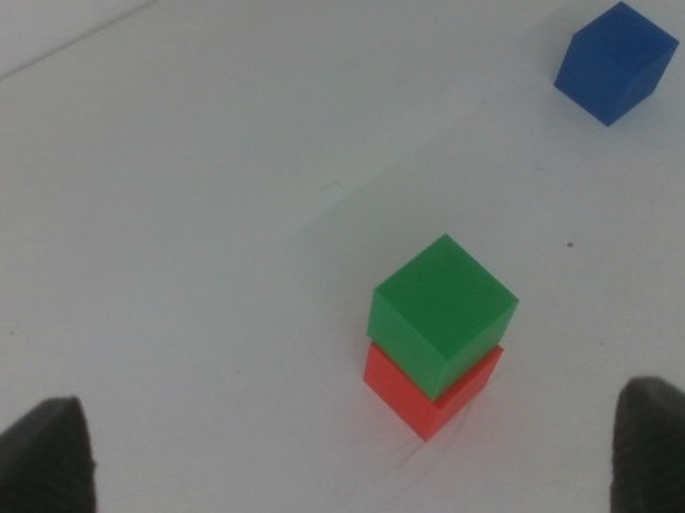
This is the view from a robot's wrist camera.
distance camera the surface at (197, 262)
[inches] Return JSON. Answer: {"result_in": 21.6}
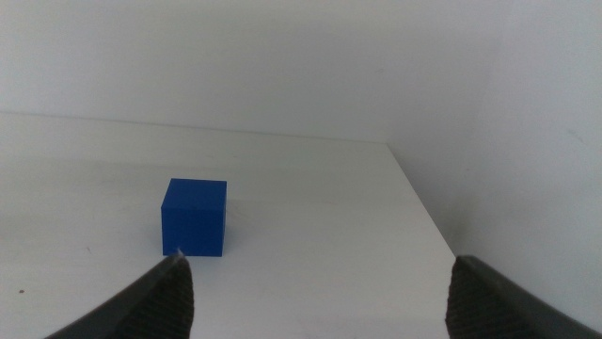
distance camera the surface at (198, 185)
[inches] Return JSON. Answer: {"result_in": 15.7}
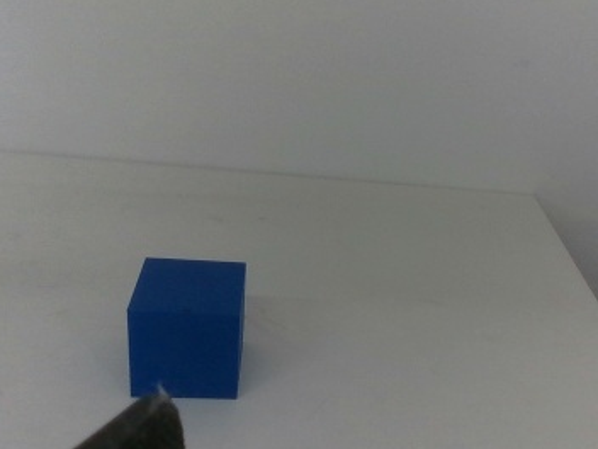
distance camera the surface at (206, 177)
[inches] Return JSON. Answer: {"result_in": 25.6}
